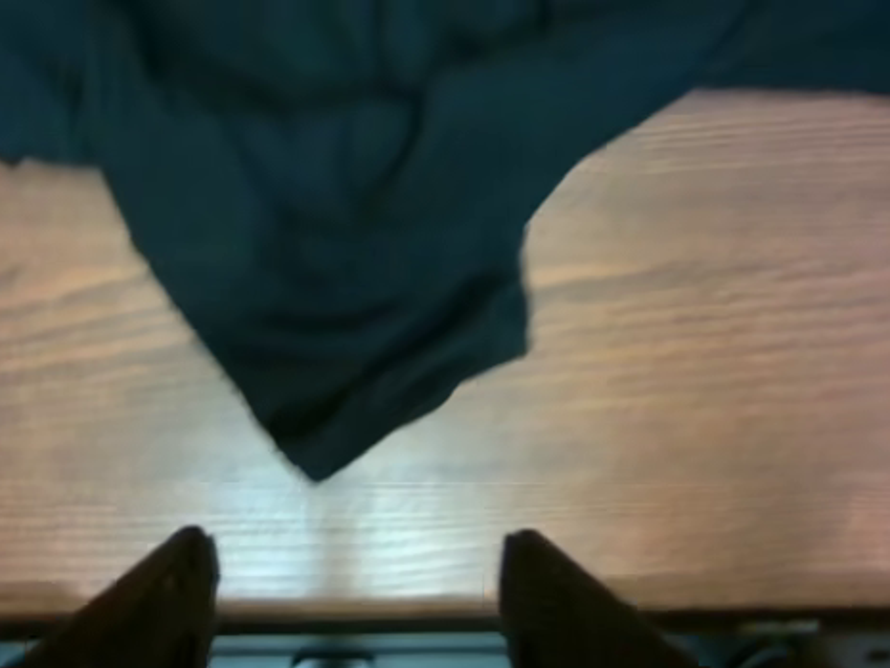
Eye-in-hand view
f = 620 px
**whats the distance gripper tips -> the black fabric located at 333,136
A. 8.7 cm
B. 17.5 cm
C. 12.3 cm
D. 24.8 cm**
D. 24.8 cm

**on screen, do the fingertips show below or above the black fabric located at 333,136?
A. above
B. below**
B. below

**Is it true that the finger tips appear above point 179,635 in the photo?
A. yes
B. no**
A. yes

